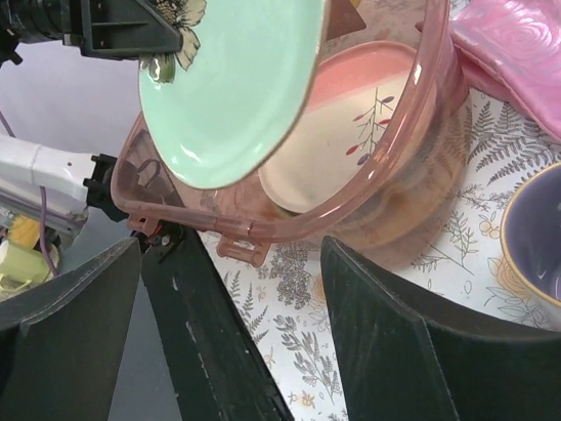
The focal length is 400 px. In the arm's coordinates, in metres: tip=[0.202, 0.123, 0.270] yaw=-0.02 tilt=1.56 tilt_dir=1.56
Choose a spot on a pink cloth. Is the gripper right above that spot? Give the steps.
Pink cloth: at (507, 32)
Spot straight below the gripper: (462, 383)
Offset right in the image ≈ 0.150 m
Offset up in the image ≈ 0.294 m
Image right, in the arm's axes = (cos(yaw), sin(yaw)) = (cos(-0.02), sin(-0.02)) = (1.000, -0.020)
Image up, in the arm's axes = (-sin(yaw), cos(yaw)) = (0.020, 1.000)
Move = offset right * image right + offset up * image up = 0.150 * (1.000, -0.020) + 0.294 * (0.020, 1.000) = (0.156, 0.291) m
Target = tip + move = (0.202, 0.123) + (0.156, 0.291) = (0.358, 0.414) m
Distance to move = sqrt(0.156^2 + 0.291^2) = 0.330 m
Lined up (within 0.02 m)? 0.330 >= 0.02, so no
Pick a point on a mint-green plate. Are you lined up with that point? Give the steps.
Mint-green plate: at (223, 100)
Spot straight below the gripper: (462, 383)
Offset right in the image ≈ -0.038 m
Offset up in the image ≈ 0.146 m
Image right, in the arm's axes = (cos(yaw), sin(yaw)) = (cos(-0.02), sin(-0.02)) = (1.000, -0.020)
Image up, in the arm's axes = (-sin(yaw), cos(yaw)) = (0.020, 1.000)
Move = offset right * image right + offset up * image up = -0.038 * (1.000, -0.020) + 0.146 * (0.020, 1.000) = (-0.035, 0.147) m
Target = tip + move = (0.202, 0.123) + (-0.035, 0.147) = (0.167, 0.270) m
Distance to move = sqrt((-0.035)^2 + 0.147^2) = 0.151 m
Lined up (within 0.02 m)? 0.151 >= 0.02, so no
